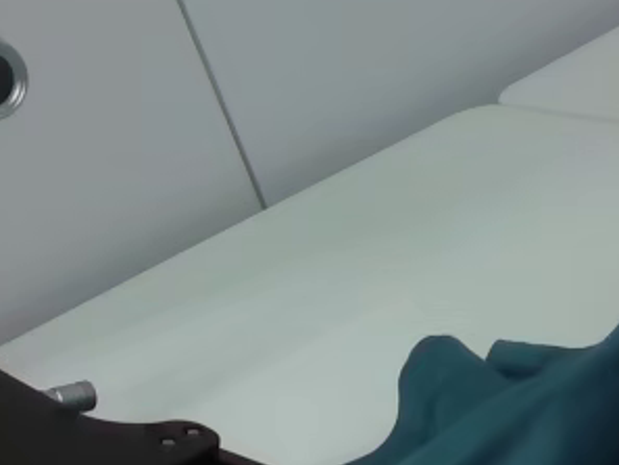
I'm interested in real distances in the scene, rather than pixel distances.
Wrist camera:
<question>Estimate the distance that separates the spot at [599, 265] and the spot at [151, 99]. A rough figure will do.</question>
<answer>~38 cm.</answer>
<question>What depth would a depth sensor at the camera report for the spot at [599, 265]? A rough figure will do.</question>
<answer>~60 cm.</answer>
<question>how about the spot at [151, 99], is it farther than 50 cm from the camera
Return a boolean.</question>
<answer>True</answer>
